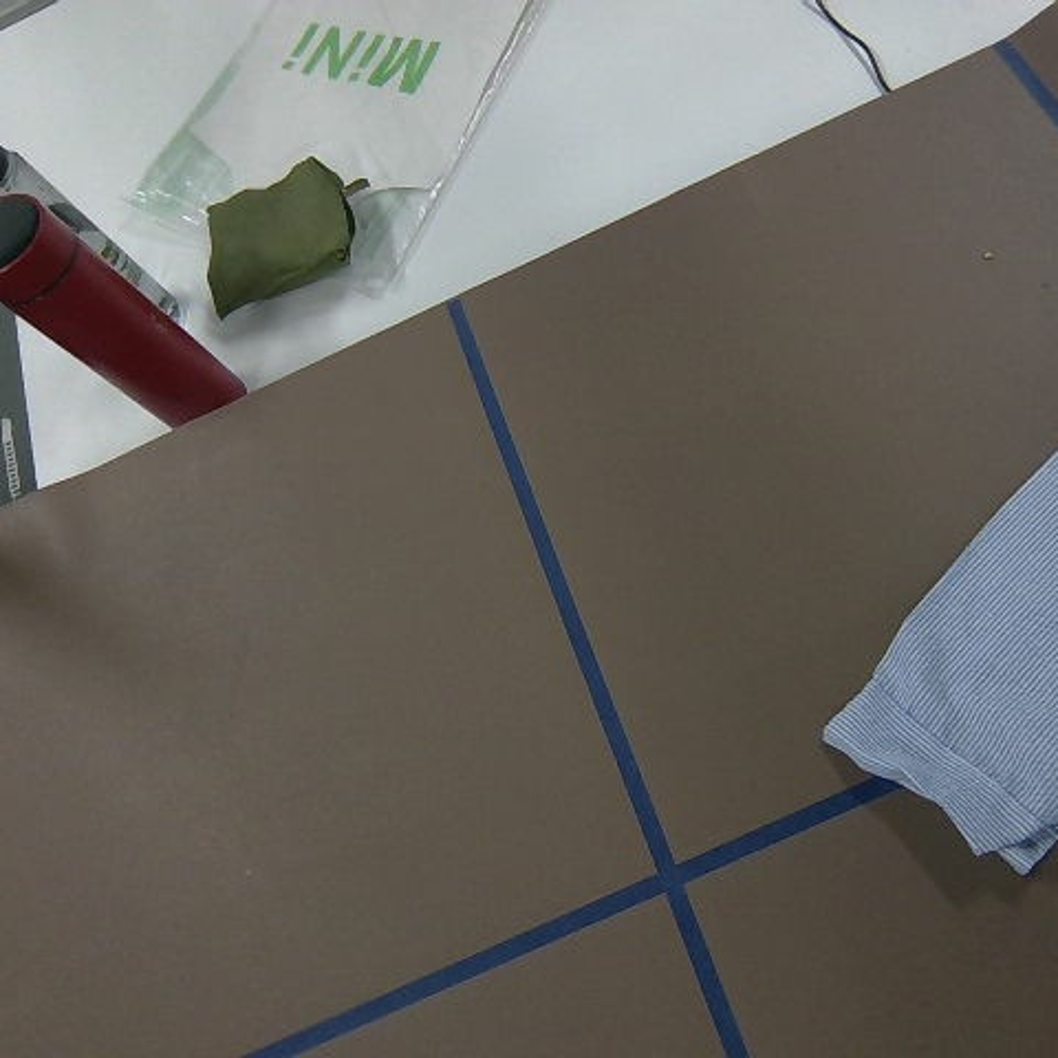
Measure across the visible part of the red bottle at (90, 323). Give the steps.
Real size ≈ 6.2 cm
Endpoints: (66, 350), (129, 280)
Apparent size = √((129 - 66)² + (350 - 280)²) = 94 px
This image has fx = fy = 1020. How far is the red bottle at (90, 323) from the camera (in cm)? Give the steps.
Distance from the camera = focal length · real size / apparent size = 1020 · 6.2 / 94 = 67.3 cm
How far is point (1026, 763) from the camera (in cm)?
49.4
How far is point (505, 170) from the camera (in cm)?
85.6
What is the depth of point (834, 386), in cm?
60.4
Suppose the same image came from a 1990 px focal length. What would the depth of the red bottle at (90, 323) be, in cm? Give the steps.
Distance from the camera = focal length · real size / apparent size = 1990 · 6.2 / 94 = 131.3 cm
